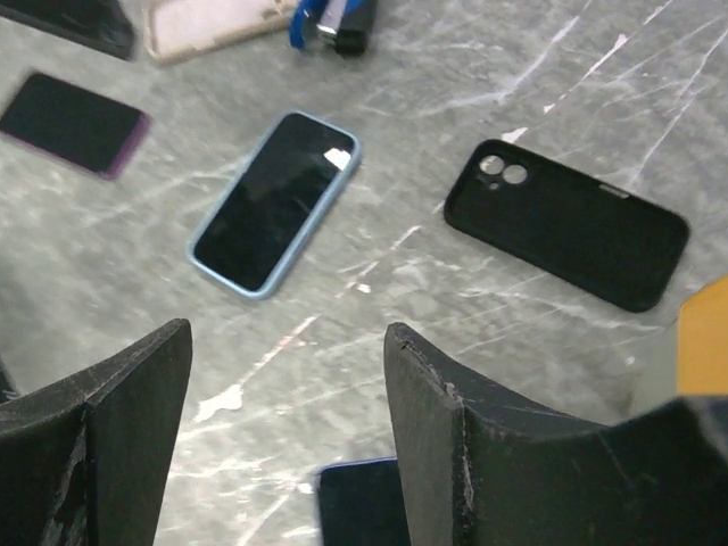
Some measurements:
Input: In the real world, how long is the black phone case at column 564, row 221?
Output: It measures roughly 15.2 cm.
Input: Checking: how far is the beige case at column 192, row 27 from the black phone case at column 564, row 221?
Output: approx 36.8 cm
